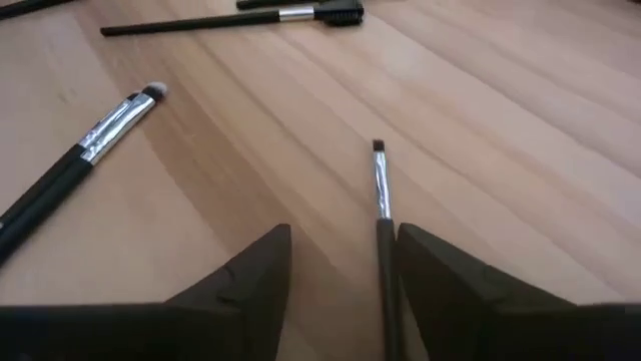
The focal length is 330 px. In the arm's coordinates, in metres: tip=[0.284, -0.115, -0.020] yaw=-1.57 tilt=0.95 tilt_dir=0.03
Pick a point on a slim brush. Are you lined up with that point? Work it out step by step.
Slim brush: pixel (381, 215)
Spot straight below the gripper: (349, 240)
Offset right in the image ≈ 0.012 m
Offset up in the image ≈ 0.010 m
Image right, in the arm's axes = (cos(yaw), sin(yaw)) = (cos(-1.57), sin(-1.57)) = (0.001, -1.000)
Image up, in the arm's axes = (-sin(yaw), cos(yaw)) = (1.000, 0.001)
Move = offset right × image right + offset up × image up = 0.012 × (0.001, -1.000) + 0.010 × (1.000, 0.001) = (0.010, -0.012) m
Goal = tip + move = (0.284, -0.115) + (0.010, -0.012) = (0.294, -0.127) m
Length of the move = √(0.010² + (-0.012)²) = 0.016 m
Lined up (within 0.02 m)? 0.016 < 0.02, so yes
